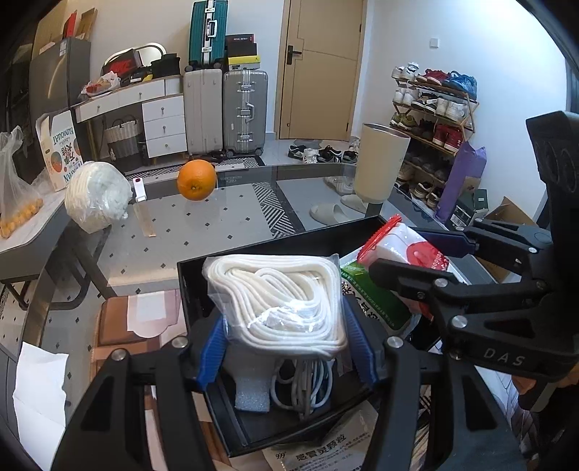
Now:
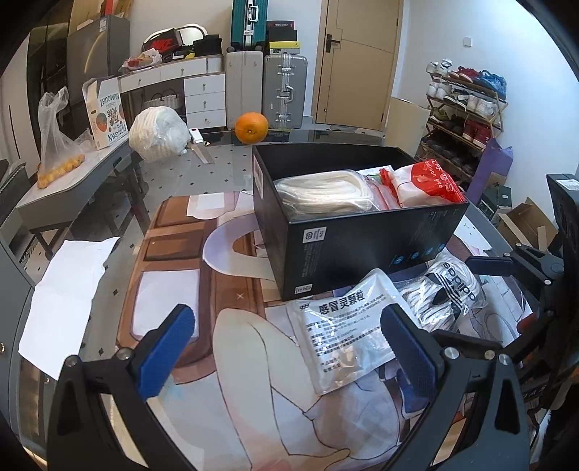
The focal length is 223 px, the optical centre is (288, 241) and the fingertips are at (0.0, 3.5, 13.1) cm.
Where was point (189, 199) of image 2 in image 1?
[127, 302]
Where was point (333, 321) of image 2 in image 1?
[312, 463]
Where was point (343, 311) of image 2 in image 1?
[322, 455]
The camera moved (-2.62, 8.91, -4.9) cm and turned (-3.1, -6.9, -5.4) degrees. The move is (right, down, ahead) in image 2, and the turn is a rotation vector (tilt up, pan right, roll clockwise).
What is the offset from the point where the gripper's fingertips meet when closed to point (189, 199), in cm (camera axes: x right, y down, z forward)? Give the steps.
In image 1: (127, 302)
Lens distortion: too large to triangulate
Depth by eye ≈ 25.0 cm
Right of the camera ≈ -12.2 cm
Down from the camera ≈ -5.1 cm
From the fingertips = (right, down, depth) - fingertips = (-12.2, -5.1, 25.0) - (0.0, 3.5, 13.1) = (-12.2, -8.6, 11.9) cm
Between the fingers? no
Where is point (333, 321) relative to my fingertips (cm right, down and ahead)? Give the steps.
In image 1: (312, 463)
Lens distortion: too large to triangulate
Depth by eye ≈ 14.0 cm
Right of the camera ≈ 3.0 cm
Down from the camera ≈ 5.4 cm
From the fingertips = (right, down, depth) - fingertips = (3.0, 5.4, 14.0) - (0.0, 3.5, 13.1) = (3.0, 1.9, 0.9) cm
Between the fingers? no
